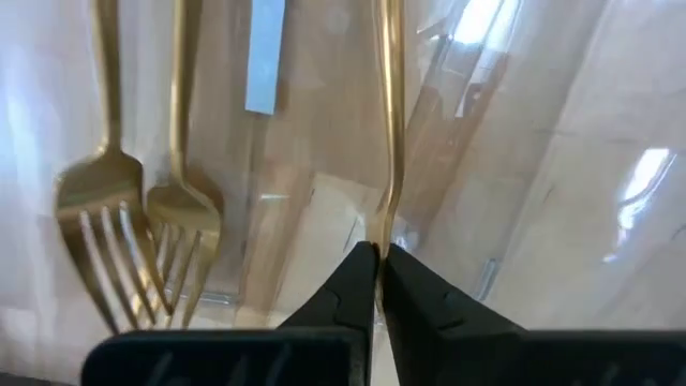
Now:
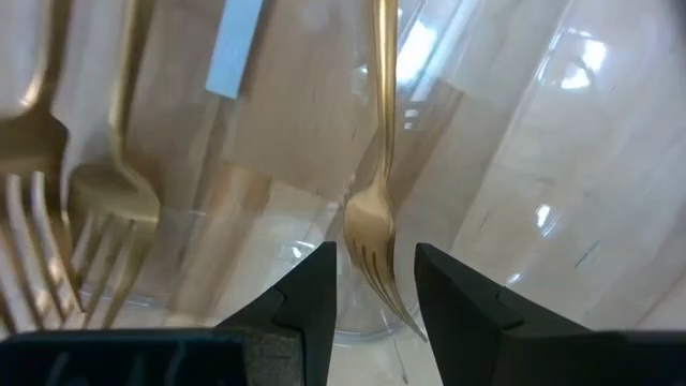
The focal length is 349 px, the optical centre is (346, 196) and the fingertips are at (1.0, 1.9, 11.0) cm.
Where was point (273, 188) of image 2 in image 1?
[317, 180]
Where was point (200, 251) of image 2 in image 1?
[258, 246]
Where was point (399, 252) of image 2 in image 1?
[453, 231]
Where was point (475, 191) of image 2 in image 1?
[537, 162]
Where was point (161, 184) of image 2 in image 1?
[217, 194]
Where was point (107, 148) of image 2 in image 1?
[172, 172]
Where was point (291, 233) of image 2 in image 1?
[339, 221]
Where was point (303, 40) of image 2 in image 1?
[328, 44]
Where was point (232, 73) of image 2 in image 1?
[266, 91]
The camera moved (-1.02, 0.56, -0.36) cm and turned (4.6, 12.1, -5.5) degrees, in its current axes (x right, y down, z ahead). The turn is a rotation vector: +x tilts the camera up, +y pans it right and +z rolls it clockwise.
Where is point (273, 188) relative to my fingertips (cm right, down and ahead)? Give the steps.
In image 1: (317, 180)
Lens distortion: small
With the camera's turn undone = (317, 180) rotated by (-4.6, -12.1, 5.5) degrees = (241, 202)
Shift in x = 241 − 273 = -32 px
Pixels from centre = 241 − 346 = -105 px
Depth = (focal length × move right − pixels from centre × move ahead) ÷ shift = (349 × (-1.02) − (-105) × (-0.36)) ÷ (-32) = (-355.98 − 37.8) ÷ (-32) = -393.78 ÷ (-32) = 12.3 cm
Right of the camera = (x − centre x) × depth ÷ focal length = (273 − 346) × 12.3 ÷ 349 = -2.6 cm
Down from the camera = (y − centre y) × depth ÷ focal length = (188 − 196) × 12.3 ÷ 349 = -0.3 cm
From the fingertips = (right, down, depth) − fingertips = (-2.6, -0.3, 12.3) − (1.0, 1.9, 11.0) = (-3.6, -2.2, 1.3) cm
Would closing now pinch that exact spot? no
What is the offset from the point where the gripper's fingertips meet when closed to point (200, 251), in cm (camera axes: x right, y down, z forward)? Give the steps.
In image 1: (258, 246)
Lens distortion: small
With the camera's turn undone = (258, 246) rotated by (-4.6, -12.1, 5.5) degrees = (165, 267)
Shift in x = 165 − 200 = -35 px
Pixels from centre = 165 − 346 = -181 px
Depth = (focal length × move right − pixels from centre × move ahead) ÷ shift = (349 × (-1.02) − (-181) × (-0.36)) ÷ (-35) = (-355.98 − 65.16) ÷ (-35) = -421.14 ÷ (-35) = 12.0 cm
Right of the camera = (x − centre x) × depth ÷ focal length = (200 − 346) × 12.0 ÷ 349 = -5.0 cm
Down from the camera = (y − centre y) × depth ÷ focal length = (251 − 196) × 12.0 ÷ 349 = 1.9 cm
From the fingertips = (right, down, depth) − fingertips = (-5.0, 1.9, 12.0) − (1.0, 1.9, 11.0) = (-6.0, 0.0, 1.0) cm
Would closing now pinch that exact spot? no
